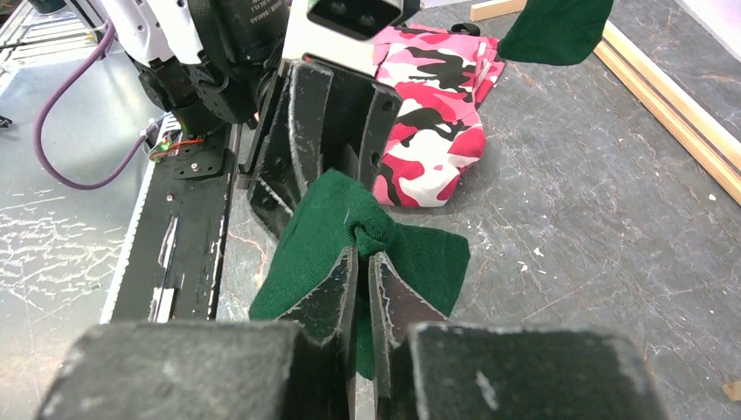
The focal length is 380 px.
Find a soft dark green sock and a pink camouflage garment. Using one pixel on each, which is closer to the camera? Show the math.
Soft dark green sock: pixel (554, 35), depth: about 28.4 cm
Pink camouflage garment: pixel (440, 66), depth: about 51.4 cm
Compare the depths: 28.4 < 51.4
Closer: soft dark green sock
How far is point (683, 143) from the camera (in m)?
0.445
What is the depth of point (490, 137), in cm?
49.2
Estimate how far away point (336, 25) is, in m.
0.214
